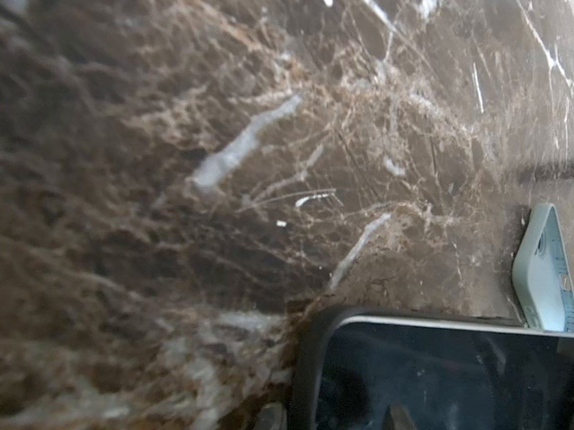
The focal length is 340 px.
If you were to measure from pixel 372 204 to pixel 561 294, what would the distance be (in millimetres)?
274

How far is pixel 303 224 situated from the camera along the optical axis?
0.107m

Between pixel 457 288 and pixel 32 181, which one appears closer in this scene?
pixel 32 181

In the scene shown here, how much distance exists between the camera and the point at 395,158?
0.447 ft

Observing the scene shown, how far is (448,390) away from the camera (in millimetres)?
112

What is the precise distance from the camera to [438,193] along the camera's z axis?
156 mm

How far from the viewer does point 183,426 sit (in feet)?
0.273

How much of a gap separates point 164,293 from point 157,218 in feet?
0.053

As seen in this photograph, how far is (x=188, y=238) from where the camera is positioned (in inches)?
3.38

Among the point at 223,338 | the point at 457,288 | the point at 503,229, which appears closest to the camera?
the point at 223,338

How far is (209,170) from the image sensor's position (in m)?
0.089

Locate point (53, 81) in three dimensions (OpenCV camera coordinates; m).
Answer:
(-0.043, -0.023, 0.072)

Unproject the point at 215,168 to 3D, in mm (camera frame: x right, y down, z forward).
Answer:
(-17, -11, 91)

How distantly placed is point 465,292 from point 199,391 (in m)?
0.145

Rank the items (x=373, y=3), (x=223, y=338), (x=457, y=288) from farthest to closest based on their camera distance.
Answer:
1. (x=457, y=288)
2. (x=373, y=3)
3. (x=223, y=338)

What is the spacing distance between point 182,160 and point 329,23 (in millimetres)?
69

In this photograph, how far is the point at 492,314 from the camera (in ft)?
0.630

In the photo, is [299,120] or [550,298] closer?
[299,120]

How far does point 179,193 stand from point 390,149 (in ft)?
0.280

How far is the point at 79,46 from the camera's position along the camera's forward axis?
7.5 centimetres

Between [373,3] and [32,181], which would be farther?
[373,3]

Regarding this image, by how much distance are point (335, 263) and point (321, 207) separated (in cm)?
1.9

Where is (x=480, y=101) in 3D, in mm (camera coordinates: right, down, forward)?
(113, -62, 187)
